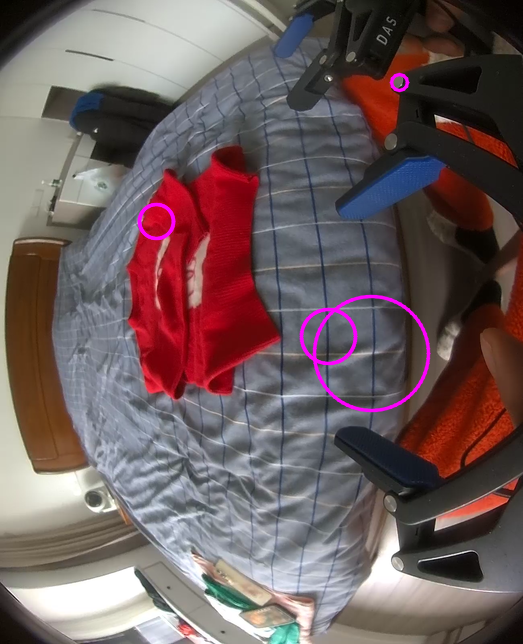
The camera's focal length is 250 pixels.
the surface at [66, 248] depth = 1157 mm
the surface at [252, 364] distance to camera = 271 mm
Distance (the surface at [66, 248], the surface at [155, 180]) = 1256 mm
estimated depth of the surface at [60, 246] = 1252 mm
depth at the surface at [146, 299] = 442 mm
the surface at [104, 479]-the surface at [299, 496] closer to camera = The surface at [299, 496]
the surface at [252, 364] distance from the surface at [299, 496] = 170 mm
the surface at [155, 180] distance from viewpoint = 453 mm
